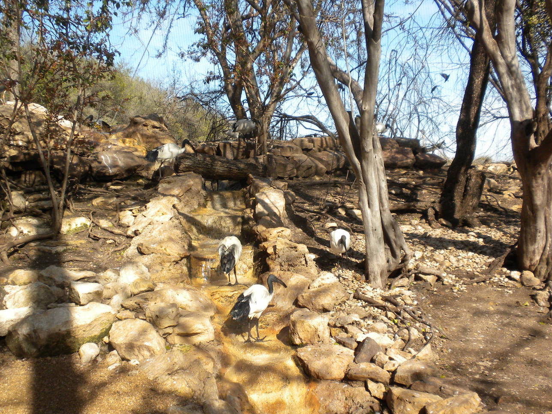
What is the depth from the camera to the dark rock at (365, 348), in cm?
520.0
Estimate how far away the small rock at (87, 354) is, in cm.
517.0
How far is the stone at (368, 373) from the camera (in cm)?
500.0
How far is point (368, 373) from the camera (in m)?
4.945
